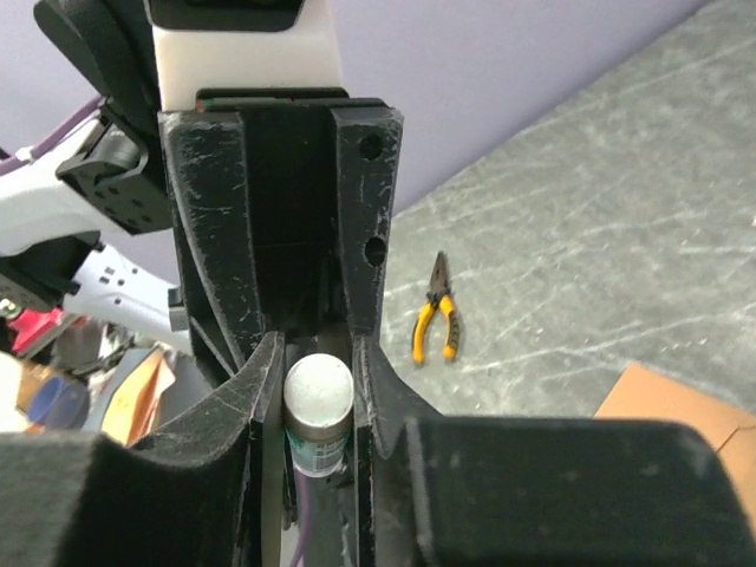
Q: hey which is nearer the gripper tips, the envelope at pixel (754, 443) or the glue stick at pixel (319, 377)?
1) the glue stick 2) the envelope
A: 1) the glue stick
